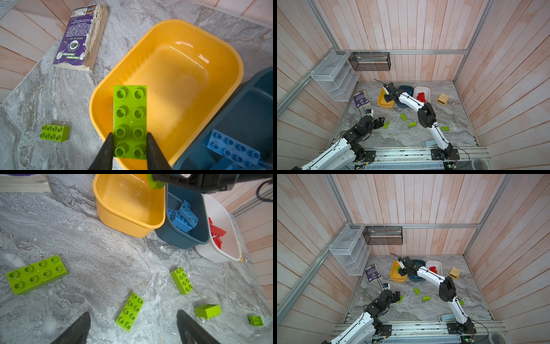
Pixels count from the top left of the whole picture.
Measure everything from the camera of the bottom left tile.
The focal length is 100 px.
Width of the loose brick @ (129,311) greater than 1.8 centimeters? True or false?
true
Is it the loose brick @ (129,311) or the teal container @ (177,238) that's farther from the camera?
teal container
